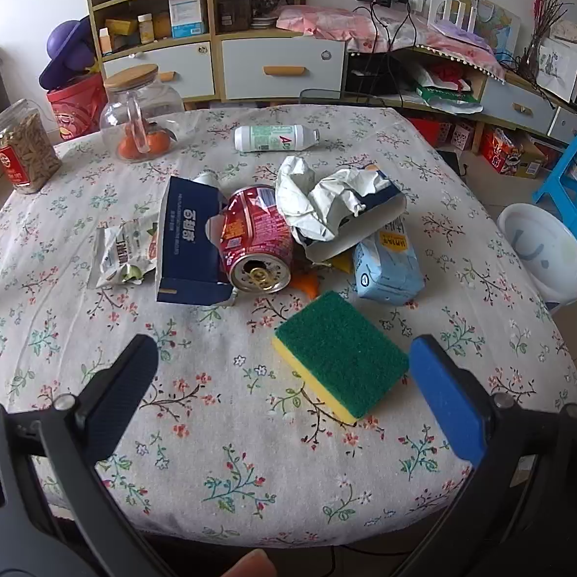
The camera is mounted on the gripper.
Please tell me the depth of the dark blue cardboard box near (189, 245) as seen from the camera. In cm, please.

Maybe 22.7 centimeters.

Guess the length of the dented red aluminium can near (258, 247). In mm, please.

It's about 92 millimeters long.

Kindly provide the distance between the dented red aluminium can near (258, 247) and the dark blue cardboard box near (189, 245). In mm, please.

Around 55 millimeters.

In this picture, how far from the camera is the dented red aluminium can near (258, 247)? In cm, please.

Somewhere near 22.2 centimeters.

